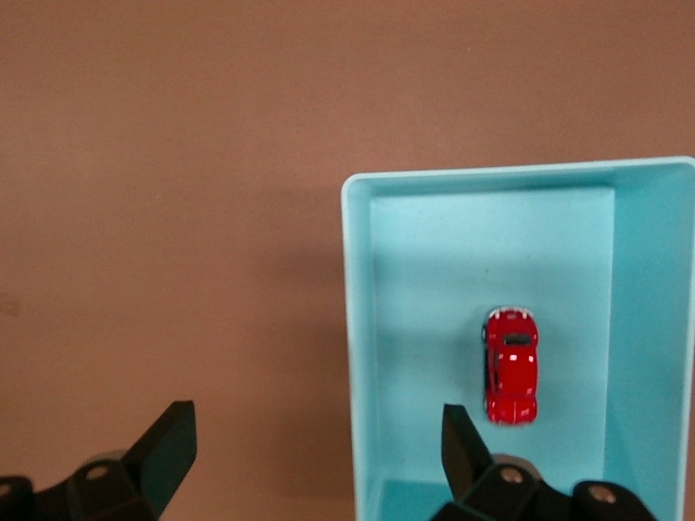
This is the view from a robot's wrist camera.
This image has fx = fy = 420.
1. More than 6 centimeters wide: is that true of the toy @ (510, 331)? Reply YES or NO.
NO
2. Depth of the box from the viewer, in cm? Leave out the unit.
37.9
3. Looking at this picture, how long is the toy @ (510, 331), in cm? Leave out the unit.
10.5
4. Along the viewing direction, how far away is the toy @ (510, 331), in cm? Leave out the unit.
36.6
